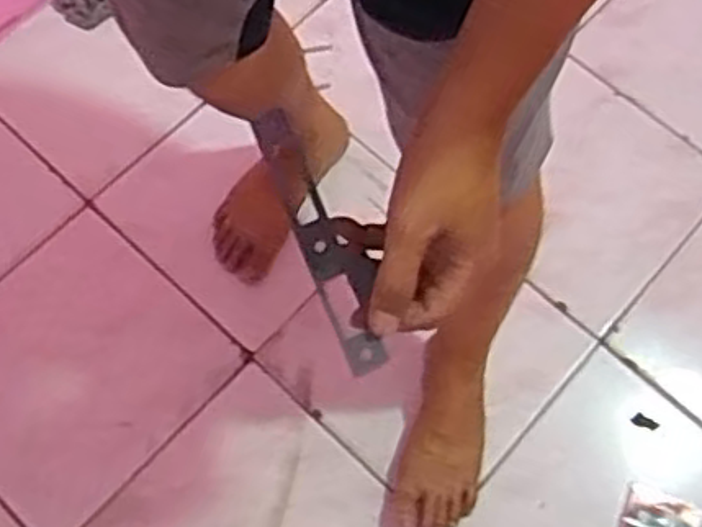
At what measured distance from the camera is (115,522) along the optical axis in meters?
1.09

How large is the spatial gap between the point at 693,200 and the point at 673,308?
0.501 feet

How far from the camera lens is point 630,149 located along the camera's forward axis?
123.2 cm

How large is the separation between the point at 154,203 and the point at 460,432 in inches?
19.16

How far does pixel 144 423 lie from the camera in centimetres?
113.3

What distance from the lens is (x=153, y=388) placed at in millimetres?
1147

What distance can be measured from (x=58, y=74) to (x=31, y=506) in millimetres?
561

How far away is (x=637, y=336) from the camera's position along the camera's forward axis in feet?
3.74

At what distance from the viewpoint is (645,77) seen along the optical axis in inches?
50.05

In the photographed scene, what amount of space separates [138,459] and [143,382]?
89mm

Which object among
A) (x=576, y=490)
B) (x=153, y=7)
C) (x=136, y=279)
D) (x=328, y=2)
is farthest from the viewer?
(x=328, y=2)

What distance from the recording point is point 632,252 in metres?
1.18

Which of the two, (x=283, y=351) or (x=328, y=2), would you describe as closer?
(x=283, y=351)

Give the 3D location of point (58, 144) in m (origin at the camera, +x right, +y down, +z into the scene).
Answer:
(-0.382, -0.158, 1.261)

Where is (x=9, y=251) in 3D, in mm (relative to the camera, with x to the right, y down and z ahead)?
(-424, -18, 1214)

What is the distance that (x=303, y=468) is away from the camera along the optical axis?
1.09 meters

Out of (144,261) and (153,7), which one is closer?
(153,7)

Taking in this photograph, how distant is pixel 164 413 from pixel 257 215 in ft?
0.85

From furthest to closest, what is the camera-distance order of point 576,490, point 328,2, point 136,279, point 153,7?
point 328,2 → point 136,279 → point 576,490 → point 153,7

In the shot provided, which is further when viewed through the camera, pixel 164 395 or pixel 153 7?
pixel 164 395

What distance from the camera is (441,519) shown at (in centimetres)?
104.7

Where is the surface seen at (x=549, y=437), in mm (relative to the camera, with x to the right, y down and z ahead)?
(230, 200, 1098)

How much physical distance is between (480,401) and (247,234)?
1.163 feet
